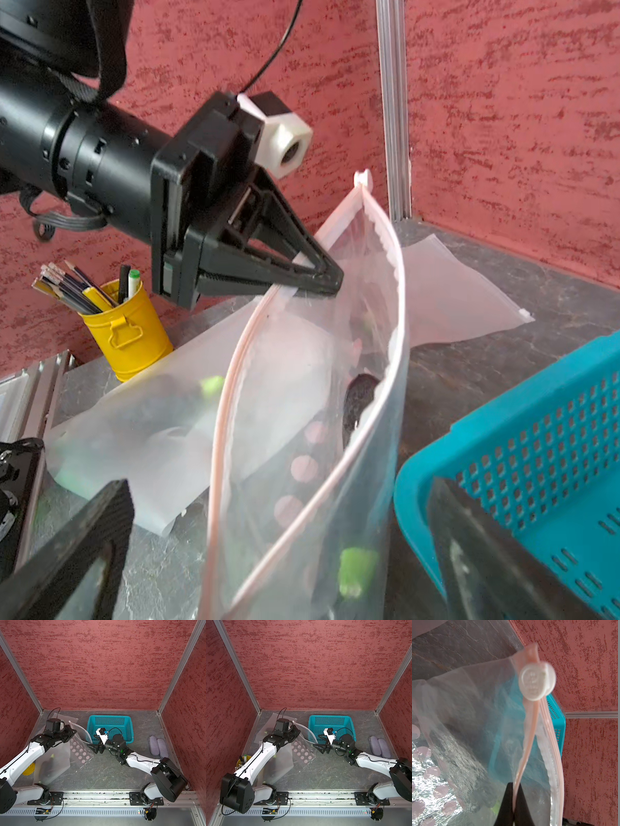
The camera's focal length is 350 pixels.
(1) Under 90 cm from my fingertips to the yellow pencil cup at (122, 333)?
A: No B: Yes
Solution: B: Yes
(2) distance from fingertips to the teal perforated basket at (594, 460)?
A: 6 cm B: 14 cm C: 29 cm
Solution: C: 29 cm
